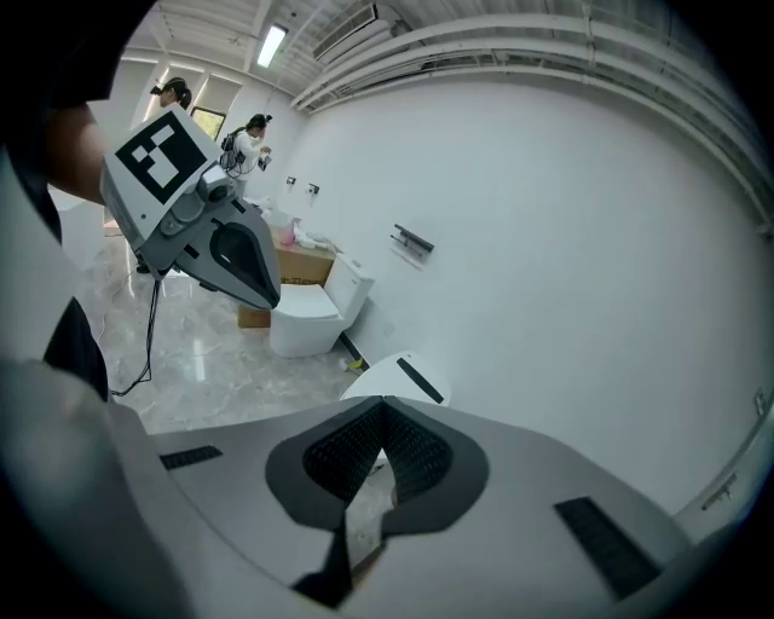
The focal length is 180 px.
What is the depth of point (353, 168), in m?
1.63
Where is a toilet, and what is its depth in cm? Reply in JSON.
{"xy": [310, 317], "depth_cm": 106.6}
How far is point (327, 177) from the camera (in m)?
1.96
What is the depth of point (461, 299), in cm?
99.5
